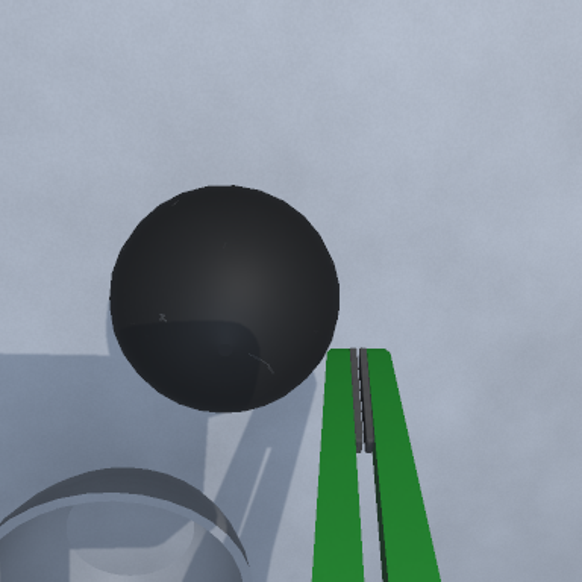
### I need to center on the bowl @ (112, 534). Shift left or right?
left

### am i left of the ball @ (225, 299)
no

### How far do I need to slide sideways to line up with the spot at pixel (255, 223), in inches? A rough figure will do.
left: 1 in

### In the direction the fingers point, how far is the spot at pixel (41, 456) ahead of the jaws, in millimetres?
about 8 mm

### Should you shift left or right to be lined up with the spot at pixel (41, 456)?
left

